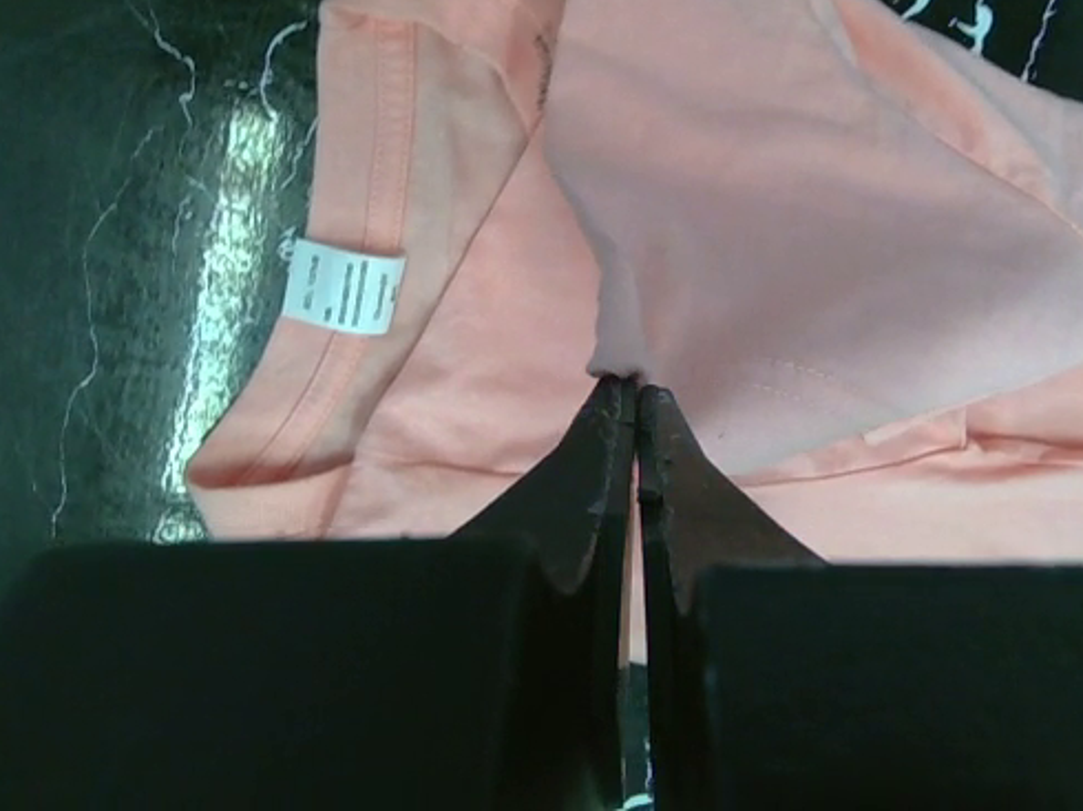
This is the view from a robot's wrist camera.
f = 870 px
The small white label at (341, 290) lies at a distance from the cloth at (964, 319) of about 7.5 inches.
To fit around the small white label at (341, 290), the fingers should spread 1.3 inches.
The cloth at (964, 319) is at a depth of 10.5 inches.
